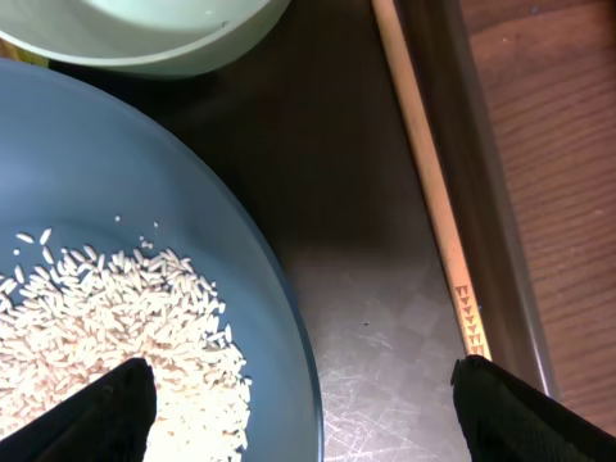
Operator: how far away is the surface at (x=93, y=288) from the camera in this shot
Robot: Depth: 14.7 cm.
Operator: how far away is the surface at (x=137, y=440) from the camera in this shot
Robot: Depth: 9.4 cm.
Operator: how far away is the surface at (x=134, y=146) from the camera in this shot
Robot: Depth: 11.5 cm.
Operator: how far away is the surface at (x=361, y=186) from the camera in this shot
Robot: Depth: 15.2 cm.
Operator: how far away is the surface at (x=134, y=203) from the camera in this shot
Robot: Depth: 14.4 cm.
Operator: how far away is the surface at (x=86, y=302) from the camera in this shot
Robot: Depth: 14.7 cm.
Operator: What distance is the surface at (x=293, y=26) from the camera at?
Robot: About 15.0 cm.
